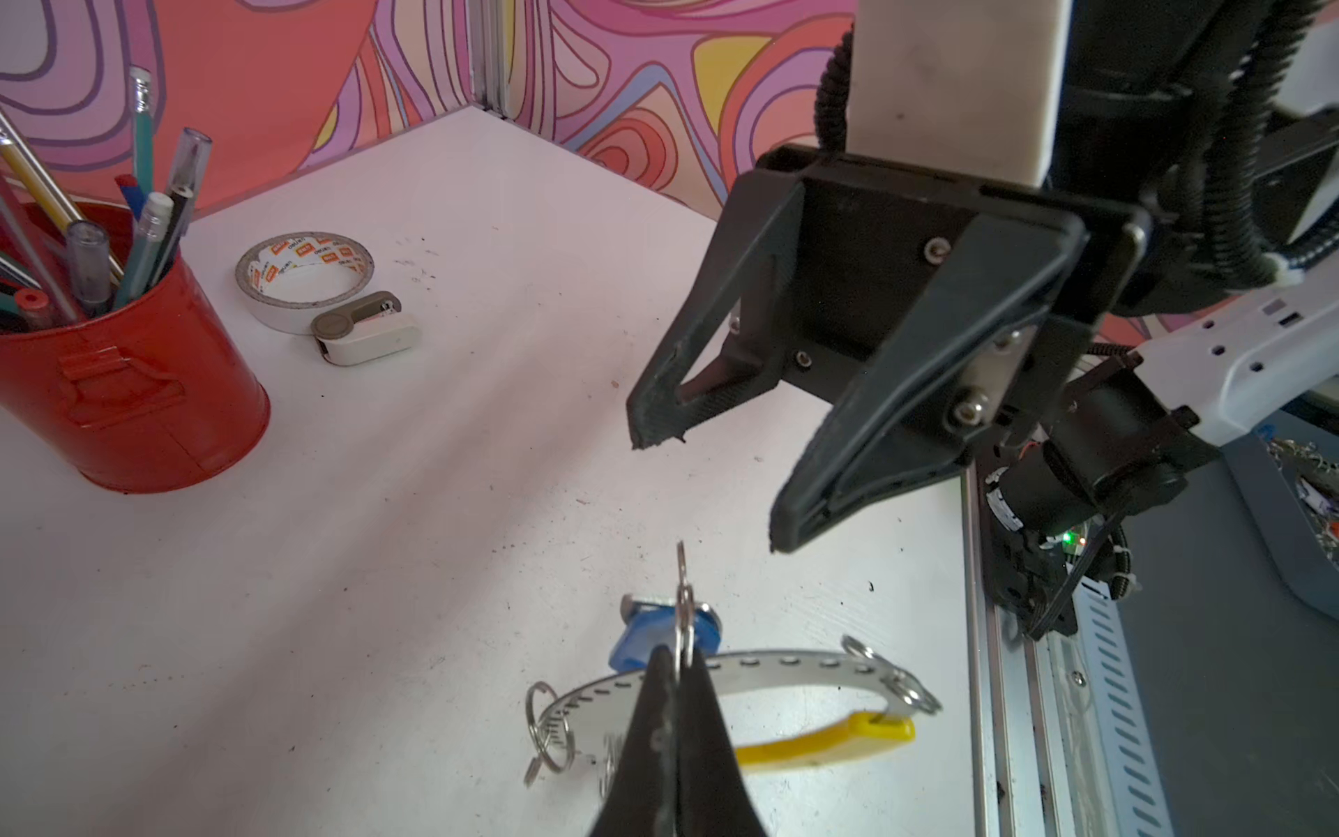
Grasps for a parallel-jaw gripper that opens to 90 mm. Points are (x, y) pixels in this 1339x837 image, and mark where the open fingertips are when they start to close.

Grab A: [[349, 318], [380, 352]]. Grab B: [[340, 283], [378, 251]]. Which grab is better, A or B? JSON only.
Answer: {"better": "B", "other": "too_narrow"}

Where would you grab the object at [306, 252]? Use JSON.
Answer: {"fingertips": [[338, 287], [386, 253]]}

